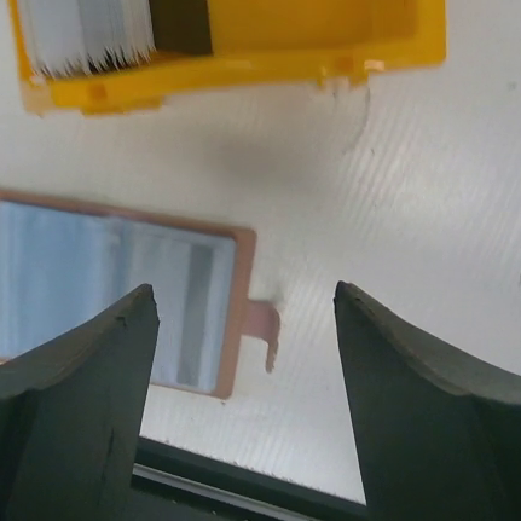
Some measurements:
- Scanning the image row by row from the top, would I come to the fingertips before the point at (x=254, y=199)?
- No.
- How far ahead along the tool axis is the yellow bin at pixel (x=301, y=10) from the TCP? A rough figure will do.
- 15 centimetres.
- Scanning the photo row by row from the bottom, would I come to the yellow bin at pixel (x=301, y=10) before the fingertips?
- No.
